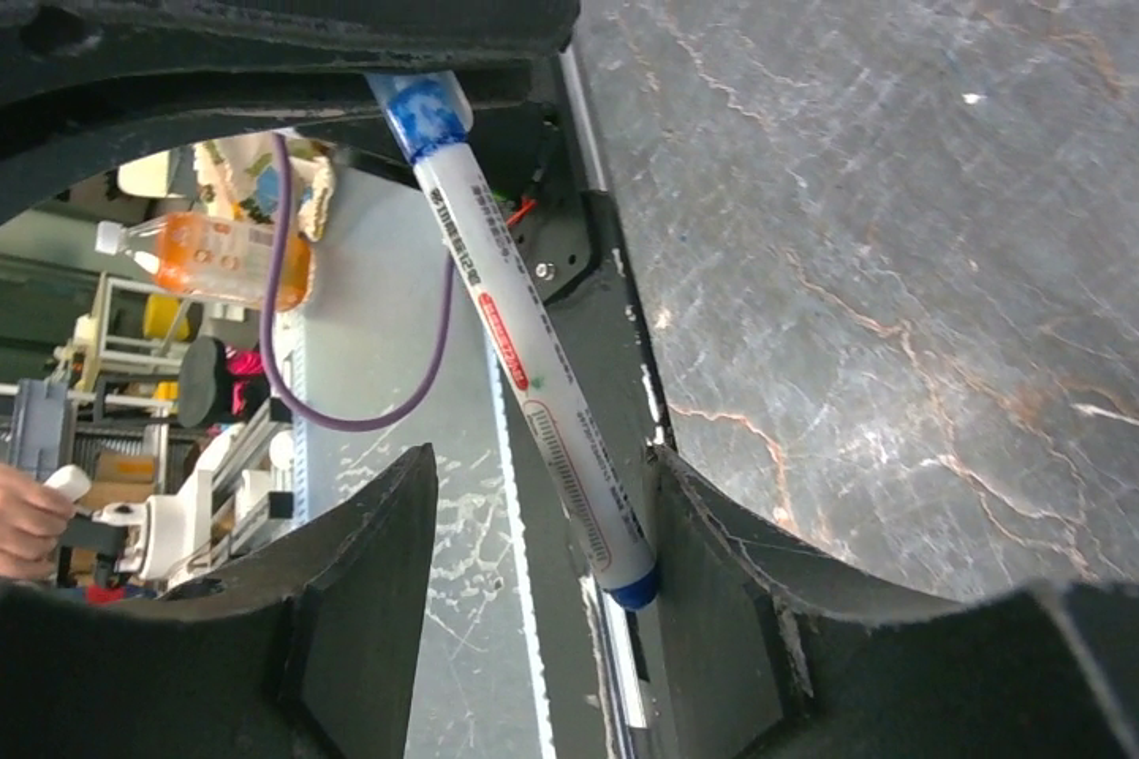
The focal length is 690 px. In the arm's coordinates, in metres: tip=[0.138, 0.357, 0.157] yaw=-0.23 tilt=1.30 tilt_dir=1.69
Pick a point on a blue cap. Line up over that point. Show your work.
Blue cap: pixel (636, 593)
Where the gripper would land: (869, 492)
Gap right in the picture ≈ 0.027 m, after correcting for the viewing angle (in raw pixels, the point is left of the landing spot)
Gap up in the picture ≈ -0.028 m
Picture right, in the arm's axes = (cos(yaw), sin(yaw)) = (cos(-0.23), sin(-0.23)) = (0.974, -0.228)
Picture up, in the arm's axes = (-sin(yaw), cos(yaw)) = (0.228, 0.974)
Move = gap right · picture right + gap up · picture up = 0.027 · (0.974, -0.228) + (-0.028) · (0.228, 0.974) = (0.020, -0.033) m
Goal = tip + move = (0.138, 0.357) + (0.020, -0.033) = (0.158, 0.324) m
Length of the move = √(0.020² + (-0.033)²) = 0.039 m
Lined up before moving (within 0.02 m)? 0.039 ≥ 0.02, so no
